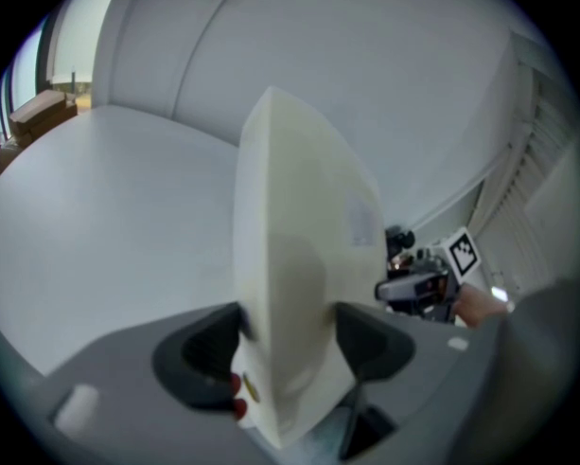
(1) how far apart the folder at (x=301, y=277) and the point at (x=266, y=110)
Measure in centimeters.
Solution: 10.5 cm
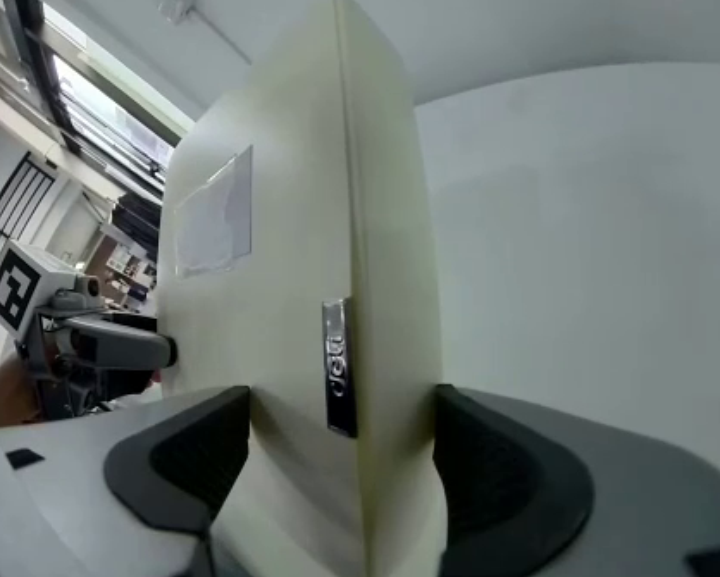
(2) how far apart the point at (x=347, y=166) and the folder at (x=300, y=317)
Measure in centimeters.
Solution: 6.1 cm
